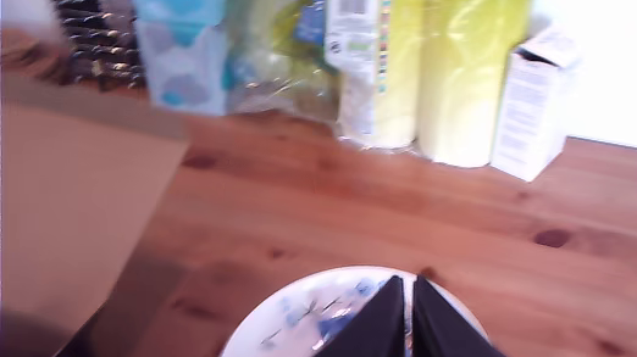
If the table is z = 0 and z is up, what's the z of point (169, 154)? approximately 0.151 meters
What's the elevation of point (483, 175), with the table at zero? approximately 0.000 meters
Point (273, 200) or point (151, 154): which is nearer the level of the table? point (273, 200)
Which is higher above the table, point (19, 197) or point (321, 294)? point (19, 197)
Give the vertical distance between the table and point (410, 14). approximately 0.174 meters
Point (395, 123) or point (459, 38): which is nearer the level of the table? point (395, 123)
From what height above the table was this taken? approximately 0.364 meters
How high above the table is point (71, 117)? approximately 0.162 meters
